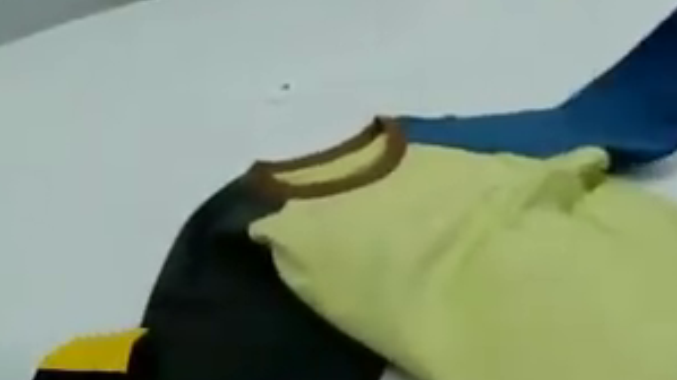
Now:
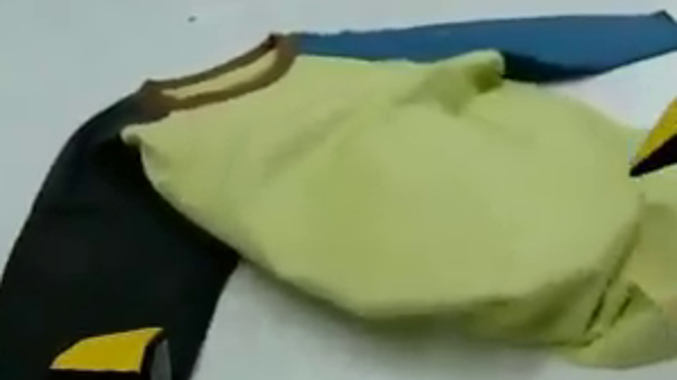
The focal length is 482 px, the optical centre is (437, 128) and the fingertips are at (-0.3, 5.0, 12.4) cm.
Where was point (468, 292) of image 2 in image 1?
out of view
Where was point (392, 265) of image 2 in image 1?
out of view
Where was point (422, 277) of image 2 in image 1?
out of view
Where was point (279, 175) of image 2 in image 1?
[425, 286]
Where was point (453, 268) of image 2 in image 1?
out of view
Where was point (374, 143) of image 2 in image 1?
[505, 250]
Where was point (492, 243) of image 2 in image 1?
[623, 355]
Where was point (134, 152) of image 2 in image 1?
[264, 251]
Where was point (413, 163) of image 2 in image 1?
[541, 271]
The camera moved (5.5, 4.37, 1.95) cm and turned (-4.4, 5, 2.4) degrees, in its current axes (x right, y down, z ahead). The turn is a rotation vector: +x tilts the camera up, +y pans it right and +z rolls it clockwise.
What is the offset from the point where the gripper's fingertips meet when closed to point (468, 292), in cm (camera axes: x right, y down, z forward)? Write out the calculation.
Match in image 1: out of view, so can't triangulate
Depth by eye ≈ 17.8 cm
Right of the camera ≈ 1.2 cm
Down from the camera ≈ 6.3 cm
Offset = (right, down, depth) − fingertips = (1.2, 6.3, 17.8) − (-0.3, 5.0, 12.4) = (1.5, 1.3, 5.4) cm
Between the fingers? no
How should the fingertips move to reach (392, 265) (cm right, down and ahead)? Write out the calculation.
Match in image 1: out of view, so can't triangulate
Depth by eye ≈ 19.4 cm
Right of the camera ≈ -1.8 cm
Down from the camera ≈ 5.7 cm
Offset = (right, down, depth) − fingertips = (-1.8, 5.7, 19.4) − (-0.3, 5.0, 12.4) = (-1.5, 0.7, 7.0) cm
Between the fingers? no
